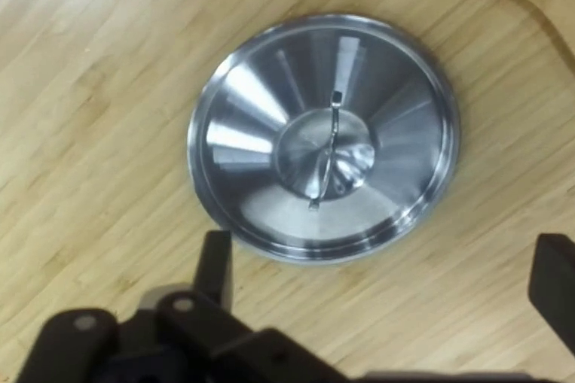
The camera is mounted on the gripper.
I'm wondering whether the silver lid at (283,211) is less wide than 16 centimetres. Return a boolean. true
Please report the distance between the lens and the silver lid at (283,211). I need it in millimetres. Around 257 millimetres.
